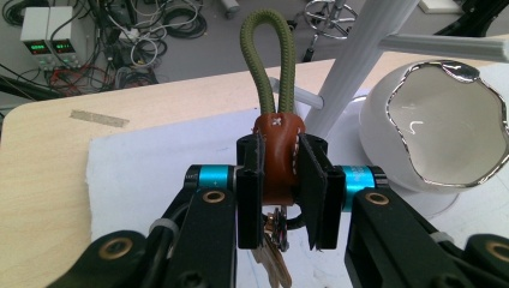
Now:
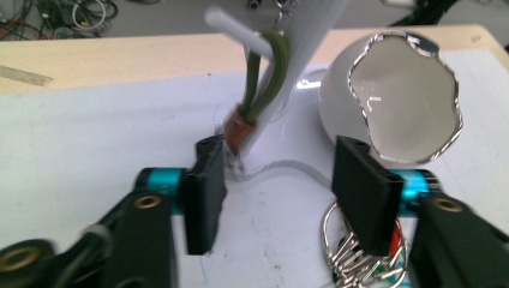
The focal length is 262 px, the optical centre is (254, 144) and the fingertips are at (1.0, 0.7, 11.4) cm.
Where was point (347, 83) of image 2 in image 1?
[385, 112]
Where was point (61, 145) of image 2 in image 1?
[139, 177]
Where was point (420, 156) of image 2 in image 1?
[468, 180]
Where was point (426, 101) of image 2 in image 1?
[472, 123]
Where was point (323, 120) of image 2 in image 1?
[363, 144]
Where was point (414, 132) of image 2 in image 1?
[461, 155]
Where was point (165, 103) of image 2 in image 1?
[219, 137]
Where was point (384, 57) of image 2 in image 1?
[422, 83]
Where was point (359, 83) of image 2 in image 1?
[398, 109]
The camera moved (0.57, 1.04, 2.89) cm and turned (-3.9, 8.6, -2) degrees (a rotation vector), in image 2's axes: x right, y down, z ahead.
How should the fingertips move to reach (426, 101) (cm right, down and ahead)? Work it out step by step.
In image 1: (472, 123)
Lens distortion: small
With the camera's turn undone = (472, 123) rotated by (3.9, -8.6, 2) degrees = (414, 114)
Parallax in y = 114 - 101 = 13 px
Pixels from centre = 114 - 144 = -30 px
Depth = (focal length * move down - pixels from centre * move ahead) / parallax = (262 * 1.04 - (-30) * 2.89) / 13 = (272.48 - (-86.7)) / 13 = 359.18 / 13 = 27.6 cm
Right of the camera: about 18.4 cm
Down from the camera: about -4.6 cm
From the fingertips = (right, down, depth) - fingertips = (18.4, -4.6, 27.6) - (1.0, 0.7, 11.4) = (17.4, -5.3, 16.2) cm
If I closed now, would that point be between the fingertips? no
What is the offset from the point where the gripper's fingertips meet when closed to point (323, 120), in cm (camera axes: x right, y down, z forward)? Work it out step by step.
In image 1: (363, 144)
Lens distortion: small, but the parallax is too slight for a reliable depth
Estimated depth: about 25.8 cm
Right of the camera = (x - centre x) * depth / focal length = (323 - 254) * 25.8 / 262 = 6.8 cm
Down from the camera = (y - centre y) * depth / focal length = (120 - 144) * 25.8 / 262 = -2.4 cm
From the fingertips = (right, down, depth) - fingertips = (6.8, -2.4, 25.8) - (1.0, 0.7, 11.4) = (5.8, -3.1, 14.4) cm
If I closed now, would that point be between the fingertips? no
